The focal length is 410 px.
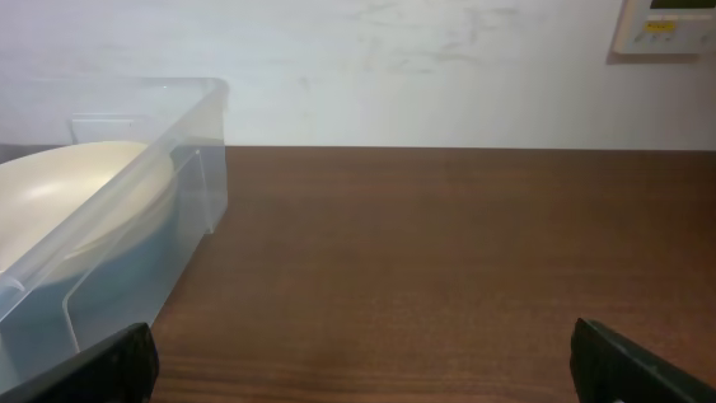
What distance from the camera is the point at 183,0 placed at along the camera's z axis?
1.742 ft

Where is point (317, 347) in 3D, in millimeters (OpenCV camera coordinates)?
(-30, 107, 304)

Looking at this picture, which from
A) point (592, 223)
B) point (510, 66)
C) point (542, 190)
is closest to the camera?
point (592, 223)

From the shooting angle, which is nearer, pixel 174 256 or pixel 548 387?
pixel 548 387

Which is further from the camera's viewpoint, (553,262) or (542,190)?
(542,190)

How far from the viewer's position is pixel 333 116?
607mm

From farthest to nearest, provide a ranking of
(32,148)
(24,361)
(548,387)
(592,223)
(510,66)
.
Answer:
(32,148)
(510,66)
(592,223)
(548,387)
(24,361)

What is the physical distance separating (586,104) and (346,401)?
53.8cm

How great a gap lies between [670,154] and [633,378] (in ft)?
2.254

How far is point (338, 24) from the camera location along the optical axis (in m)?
0.545

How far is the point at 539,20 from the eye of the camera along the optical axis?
0.537 m

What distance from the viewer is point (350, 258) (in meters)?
0.393

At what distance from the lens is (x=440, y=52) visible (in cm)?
56.0

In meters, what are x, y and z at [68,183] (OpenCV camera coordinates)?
(-0.290, -0.018, 0.405)

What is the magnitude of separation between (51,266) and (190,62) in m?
0.454

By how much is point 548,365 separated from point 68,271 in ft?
1.001

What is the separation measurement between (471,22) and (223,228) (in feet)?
1.336

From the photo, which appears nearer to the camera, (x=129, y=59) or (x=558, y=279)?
(x=558, y=279)

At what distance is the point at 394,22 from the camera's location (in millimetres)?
541

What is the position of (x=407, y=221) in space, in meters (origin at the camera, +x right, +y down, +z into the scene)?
(0.053, 0.022, 0.448)

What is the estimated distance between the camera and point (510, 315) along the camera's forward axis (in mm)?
332

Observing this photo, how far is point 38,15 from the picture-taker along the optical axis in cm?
53.9

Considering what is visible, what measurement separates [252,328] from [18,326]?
0.160 m
